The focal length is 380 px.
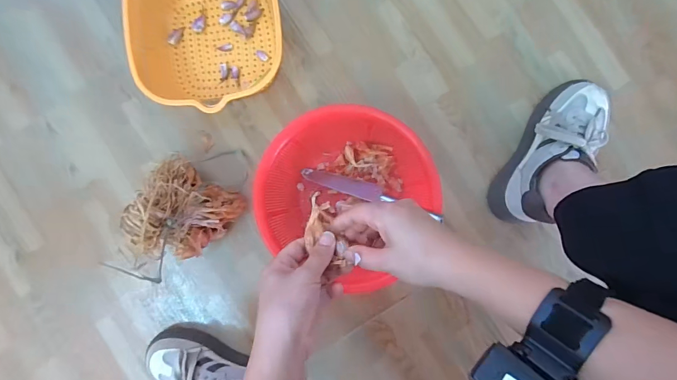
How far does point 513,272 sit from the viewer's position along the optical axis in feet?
1.02

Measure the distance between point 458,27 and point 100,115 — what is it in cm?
62.1

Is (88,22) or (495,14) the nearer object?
(495,14)

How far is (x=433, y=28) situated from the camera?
613 millimetres

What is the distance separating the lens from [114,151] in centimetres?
65.2

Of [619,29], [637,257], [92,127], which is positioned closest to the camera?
[637,257]

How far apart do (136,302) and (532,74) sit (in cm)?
75.0

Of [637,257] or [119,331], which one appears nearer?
[637,257]

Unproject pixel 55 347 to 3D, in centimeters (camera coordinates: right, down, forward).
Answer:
(-48.5, 27.1, 64.6)

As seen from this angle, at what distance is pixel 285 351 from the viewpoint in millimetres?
285

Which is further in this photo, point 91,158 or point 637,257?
point 91,158

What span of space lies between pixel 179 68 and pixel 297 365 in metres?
0.54

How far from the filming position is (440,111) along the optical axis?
61.2cm

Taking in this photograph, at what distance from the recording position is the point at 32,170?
2.174 ft

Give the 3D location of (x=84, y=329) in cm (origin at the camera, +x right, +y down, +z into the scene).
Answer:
(-44.1, 24.3, 65.4)

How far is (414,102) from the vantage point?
61.9 cm

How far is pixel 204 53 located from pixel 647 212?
659 mm

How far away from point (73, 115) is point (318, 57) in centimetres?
43.6

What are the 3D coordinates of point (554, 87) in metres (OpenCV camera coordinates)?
(0.341, -0.162, 0.594)

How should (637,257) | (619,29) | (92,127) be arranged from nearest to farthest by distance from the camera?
(637,257), (619,29), (92,127)

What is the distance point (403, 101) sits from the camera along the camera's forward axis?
0.62 meters

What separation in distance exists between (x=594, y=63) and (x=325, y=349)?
0.62 meters

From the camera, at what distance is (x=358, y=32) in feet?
2.06
